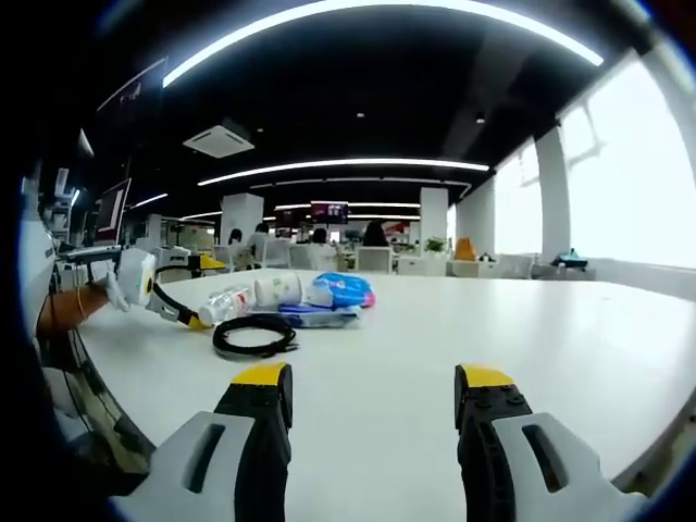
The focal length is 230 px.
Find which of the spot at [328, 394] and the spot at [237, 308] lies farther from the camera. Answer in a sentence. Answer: When the spot at [328, 394] and the spot at [237, 308] are compared by camera distance, the farther is the spot at [237, 308].
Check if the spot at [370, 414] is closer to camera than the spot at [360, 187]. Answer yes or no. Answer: yes
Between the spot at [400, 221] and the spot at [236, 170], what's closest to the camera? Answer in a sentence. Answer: Comparing how far the spot at [400, 221] and the spot at [236, 170] are from the camera, the nearer is the spot at [236, 170].
